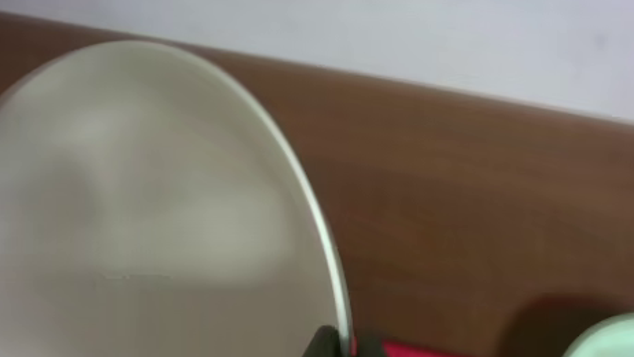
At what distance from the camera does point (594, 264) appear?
Somewhere near 0.381 m.
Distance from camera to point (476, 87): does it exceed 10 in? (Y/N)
Y
